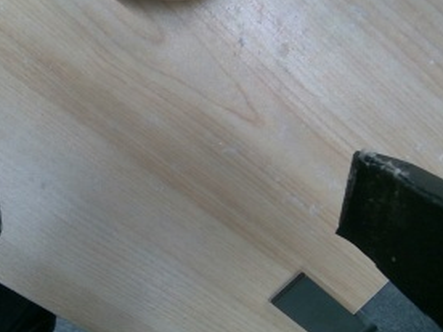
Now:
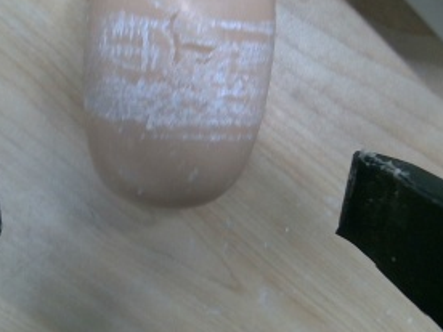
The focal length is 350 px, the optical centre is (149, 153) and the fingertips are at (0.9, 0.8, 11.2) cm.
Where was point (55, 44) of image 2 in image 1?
out of view
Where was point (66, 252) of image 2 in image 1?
[69, 78]
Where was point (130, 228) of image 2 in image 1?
[137, 47]
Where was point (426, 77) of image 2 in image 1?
out of view
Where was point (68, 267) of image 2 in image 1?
[72, 96]
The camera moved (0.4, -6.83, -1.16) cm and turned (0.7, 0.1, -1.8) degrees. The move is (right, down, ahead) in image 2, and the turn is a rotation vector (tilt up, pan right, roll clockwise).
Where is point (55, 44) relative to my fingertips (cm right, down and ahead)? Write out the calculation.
In image 1: out of view, so can't triangulate
Estimated depth ≈ 12.2 cm
Right of the camera = (x − centre x) × depth ÷ focal length = (55 − 149) × 12.2 ÷ 350 = -3.3 cm
Down from the camera = (y − centre y) × depth ÷ focal length = (44 − 153) × 12.2 ÷ 350 = -3.8 cm
From the fingertips = (right, down, depth) − fingertips = (-3.3, -3.8, 12.2) − (0.9, 0.8, 11.2) = (-4.2, -4.6, 1.0) cm
If I closed now, would that point be between the fingertips? no
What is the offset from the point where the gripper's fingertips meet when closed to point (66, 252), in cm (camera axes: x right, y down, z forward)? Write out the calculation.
In image 1: (69, 78)
Lens distortion: small
Corrected for the turn = (69, 78) rotated by (-0.7, -0.1, 1.8) degrees = (71, 80)
Disparity in y = 80 − 252 = -172 px
Pixels from centre = 80 − 153 = -73 px
Depth = (focal length × move down − pixels from centre × move ahead) ÷ disparity = (350 × (-6.83) − (-73) × (-1.16)) ÷ (-172) = (-2390.5 − 84.68) ÷ (-172) = -2475.18 ÷ (-172) = 14.4 cm
Right of the camera = (x − centre x) × depth ÷ focal length = (66 − 149) × 14.4 ÷ 350 = -3.4 cm
Down from the camera = (y − centre y) × depth ÷ focal length = (252 − 153) × 14.4 ÷ 350 = 4.1 cm
From the fingertips = (right, down, depth) − fingertips = (-3.4, 4.1, 14.4) − (0.9, 0.8, 11.2) = (-4.3, 3.3, 3.2) cm
If I closed now, would that point be between the fingertips? no
